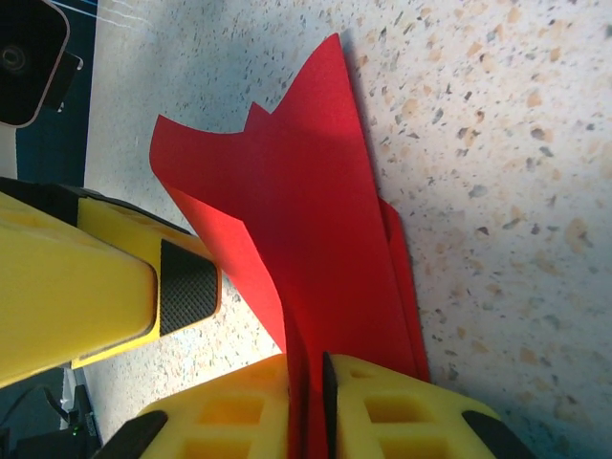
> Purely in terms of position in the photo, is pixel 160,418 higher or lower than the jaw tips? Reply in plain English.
Pixel 160,418 is lower in the photo.
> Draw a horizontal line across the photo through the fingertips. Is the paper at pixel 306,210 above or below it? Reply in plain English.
The paper at pixel 306,210 appears above the fingertips in the photo.
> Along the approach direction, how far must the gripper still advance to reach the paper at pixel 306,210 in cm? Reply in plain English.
The approach depth from the fingertips to the paper at pixel 306,210 is about 3.9 cm.
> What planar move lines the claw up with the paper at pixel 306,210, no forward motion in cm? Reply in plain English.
Pointing the fingers straight at the paper at pixel 306,210 calls for a shift of 0.2 cm left and 2.7 cm up.
